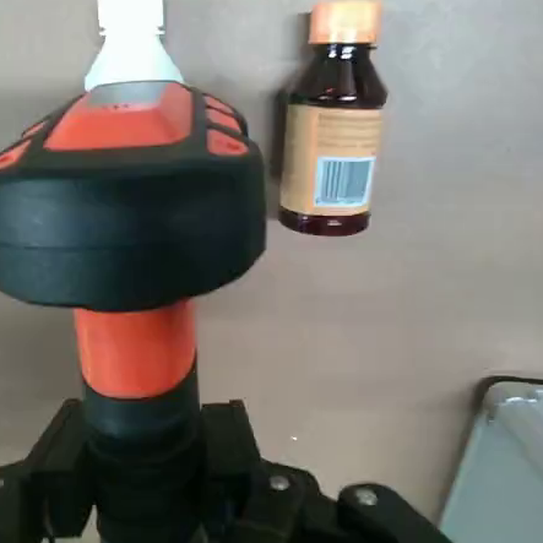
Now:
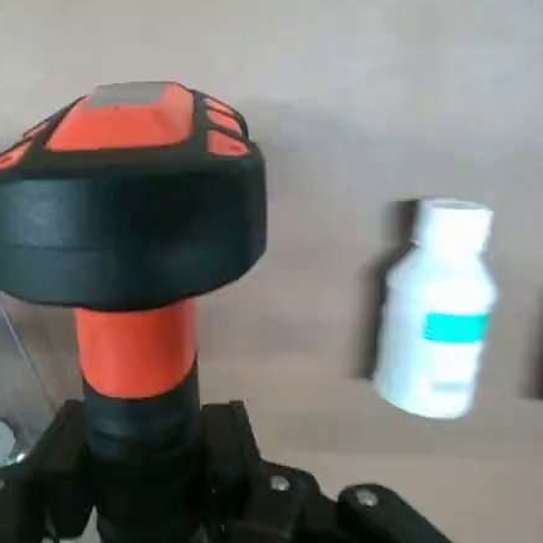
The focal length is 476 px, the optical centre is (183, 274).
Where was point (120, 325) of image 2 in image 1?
moved
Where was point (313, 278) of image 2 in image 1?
[36, 92]
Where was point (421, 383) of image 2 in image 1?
hidden
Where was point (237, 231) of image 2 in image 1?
on the gripper
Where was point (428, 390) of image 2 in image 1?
hidden
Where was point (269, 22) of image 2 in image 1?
out of view
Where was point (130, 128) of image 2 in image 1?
moved
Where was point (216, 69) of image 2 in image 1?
out of view
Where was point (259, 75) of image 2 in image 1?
out of view
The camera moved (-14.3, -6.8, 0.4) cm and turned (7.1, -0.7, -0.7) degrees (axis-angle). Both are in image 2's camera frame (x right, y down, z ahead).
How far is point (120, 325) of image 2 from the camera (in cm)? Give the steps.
Same point in image 1: it moved, so can't triangulate
Depth by eye ≈ 9.5 cm
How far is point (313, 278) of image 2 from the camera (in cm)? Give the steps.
Same point in image 1: (36, 92)
Lens distortion: small
Corrected for the turn = (36, 92) rotated by (-7.1, 0.7, 0.7) degrees = (50, 156)
Parallax in x = 50 - 313 = -263 px
Pixels from centre = 50 - 183 = -133 px
Depth = (focal length × move right - pixels from centre × move ahead) / parallax = (476 × (-14.3) - (-133) × 0.4) / (-263) = (-6806.8 - (-53.2)) / (-263) = -6753.6 / (-263) = 25.7 cm
